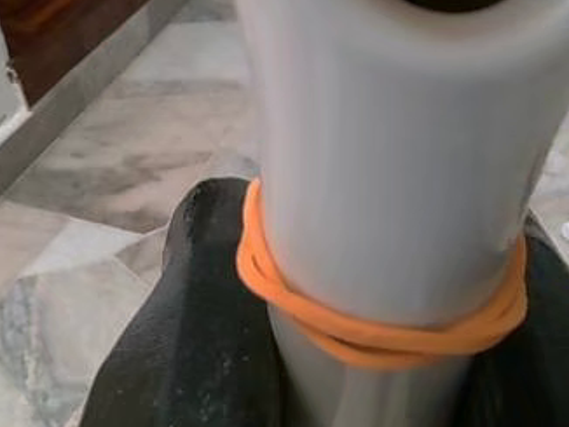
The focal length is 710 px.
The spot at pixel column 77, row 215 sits 117.7 centimetres from the camera.
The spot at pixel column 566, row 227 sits 113.1 centimetres from the camera.
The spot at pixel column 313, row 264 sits 6.0 centimetres from the camera.
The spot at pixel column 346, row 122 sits 6.0 centimetres from the camera.
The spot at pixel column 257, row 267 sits 6.4 centimetres from the camera.
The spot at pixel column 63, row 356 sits 98.5 centimetres from the camera.
